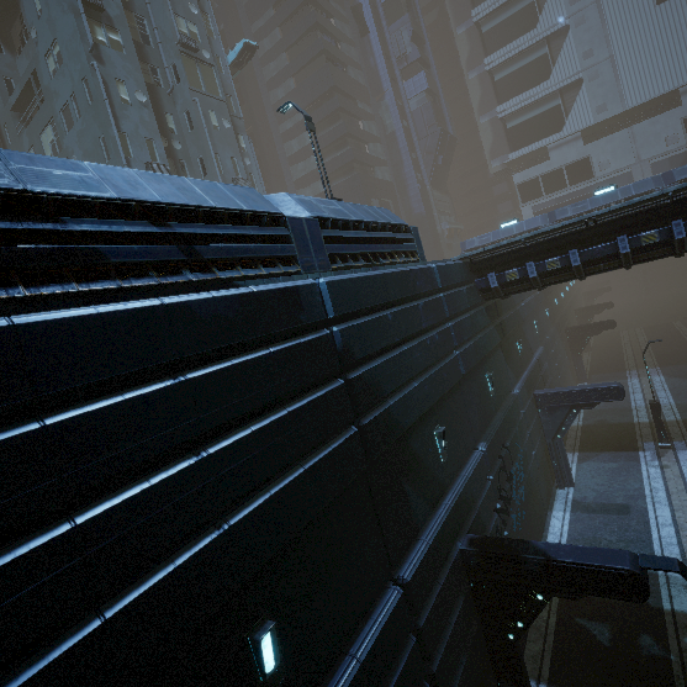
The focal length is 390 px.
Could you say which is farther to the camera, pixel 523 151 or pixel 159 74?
pixel 523 151

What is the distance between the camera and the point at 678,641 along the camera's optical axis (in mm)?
11333

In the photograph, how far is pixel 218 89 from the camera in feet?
85.5

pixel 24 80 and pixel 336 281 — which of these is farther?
pixel 24 80

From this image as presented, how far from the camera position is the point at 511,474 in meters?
14.5

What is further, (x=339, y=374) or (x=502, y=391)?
(x=502, y=391)

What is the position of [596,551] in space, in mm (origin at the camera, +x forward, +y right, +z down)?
(8509, 5267, 4346)

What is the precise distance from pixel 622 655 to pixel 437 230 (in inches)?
1772

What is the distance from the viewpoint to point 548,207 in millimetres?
47893

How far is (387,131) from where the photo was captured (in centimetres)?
4845

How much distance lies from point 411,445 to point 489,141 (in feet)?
181

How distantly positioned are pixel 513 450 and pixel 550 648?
5.85m

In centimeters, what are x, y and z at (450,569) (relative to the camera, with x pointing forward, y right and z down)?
(928, 245, 518)

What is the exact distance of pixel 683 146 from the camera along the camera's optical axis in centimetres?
4038

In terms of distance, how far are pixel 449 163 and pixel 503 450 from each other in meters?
46.8

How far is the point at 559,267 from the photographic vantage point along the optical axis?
13.6 metres

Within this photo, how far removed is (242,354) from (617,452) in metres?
23.8

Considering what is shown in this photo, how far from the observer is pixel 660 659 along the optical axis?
434 inches

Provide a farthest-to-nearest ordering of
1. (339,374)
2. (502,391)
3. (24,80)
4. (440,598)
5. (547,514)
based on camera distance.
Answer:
(24,80), (547,514), (502,391), (440,598), (339,374)

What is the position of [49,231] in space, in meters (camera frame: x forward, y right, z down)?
(4.25, -3.25, -1.24)

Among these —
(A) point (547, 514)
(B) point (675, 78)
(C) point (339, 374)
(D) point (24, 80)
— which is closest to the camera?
(C) point (339, 374)

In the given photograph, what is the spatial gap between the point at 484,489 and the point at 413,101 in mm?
50833

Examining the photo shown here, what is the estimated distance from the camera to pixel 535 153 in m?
48.6
